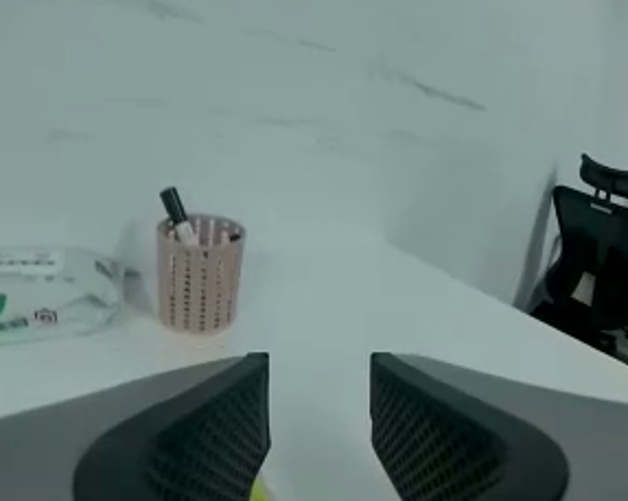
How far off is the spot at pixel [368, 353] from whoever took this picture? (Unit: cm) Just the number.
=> 33.4
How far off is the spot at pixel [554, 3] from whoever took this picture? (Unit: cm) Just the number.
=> 75.5
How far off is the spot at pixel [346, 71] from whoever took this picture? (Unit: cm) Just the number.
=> 42.4
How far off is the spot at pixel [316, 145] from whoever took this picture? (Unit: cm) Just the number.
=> 44.7
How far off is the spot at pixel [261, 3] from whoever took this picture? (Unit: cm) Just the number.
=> 31.6
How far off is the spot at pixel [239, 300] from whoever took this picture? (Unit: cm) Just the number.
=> 37.2
